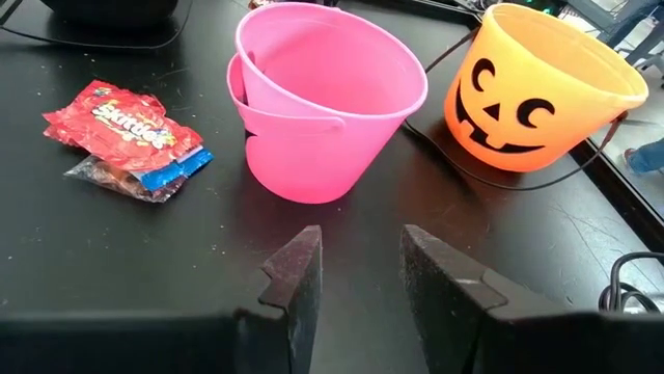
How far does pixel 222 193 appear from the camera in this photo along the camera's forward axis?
0.281 metres

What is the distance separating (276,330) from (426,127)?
408 mm

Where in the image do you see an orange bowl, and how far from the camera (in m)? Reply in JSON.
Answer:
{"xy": [534, 88], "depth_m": 0.311}

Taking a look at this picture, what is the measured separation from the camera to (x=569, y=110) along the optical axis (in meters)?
0.310

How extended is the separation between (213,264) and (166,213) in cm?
5.6

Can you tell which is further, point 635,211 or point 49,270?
point 635,211

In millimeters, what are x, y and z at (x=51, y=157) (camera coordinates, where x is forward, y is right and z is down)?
(258, -218, -21)

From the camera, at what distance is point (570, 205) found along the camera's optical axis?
406 mm

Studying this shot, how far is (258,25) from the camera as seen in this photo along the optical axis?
0.857ft

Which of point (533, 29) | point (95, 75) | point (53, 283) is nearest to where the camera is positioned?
point (53, 283)

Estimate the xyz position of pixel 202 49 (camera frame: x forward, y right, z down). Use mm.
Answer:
(399, -154, -161)

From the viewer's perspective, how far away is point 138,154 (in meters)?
0.250

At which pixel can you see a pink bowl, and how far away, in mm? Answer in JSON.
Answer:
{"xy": [330, 99], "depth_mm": 339}

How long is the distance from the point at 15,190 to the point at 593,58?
578 mm

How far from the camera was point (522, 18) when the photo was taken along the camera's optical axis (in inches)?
15.62

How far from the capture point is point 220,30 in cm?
43.5

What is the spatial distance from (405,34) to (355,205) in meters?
0.408

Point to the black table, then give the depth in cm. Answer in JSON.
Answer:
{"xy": [125, 270], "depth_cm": 22.2}

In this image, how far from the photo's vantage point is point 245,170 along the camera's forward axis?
30.2cm

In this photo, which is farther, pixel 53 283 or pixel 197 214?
pixel 197 214
